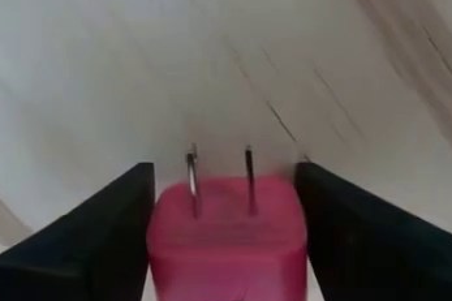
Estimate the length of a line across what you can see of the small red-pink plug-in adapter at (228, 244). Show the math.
Actual span: about 3.1 cm
Edges: (147, 246), (305, 244)
Apparent span = sqrt((305 - 147)^2 + (246 - 244)^2) = 158 px
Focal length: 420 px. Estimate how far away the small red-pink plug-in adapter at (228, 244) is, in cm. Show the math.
Distance from the camera = focal length * actual span / apparent span = 420 * 3.1 / 158 = 8.2 cm
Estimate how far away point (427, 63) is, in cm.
9.7
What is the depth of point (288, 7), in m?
0.098
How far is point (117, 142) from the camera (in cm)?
11.5
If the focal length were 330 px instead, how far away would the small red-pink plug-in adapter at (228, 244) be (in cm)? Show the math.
Distance from the camera = focal length * actual span / apparent span = 330 * 3.1 / 158 = 6.5 cm
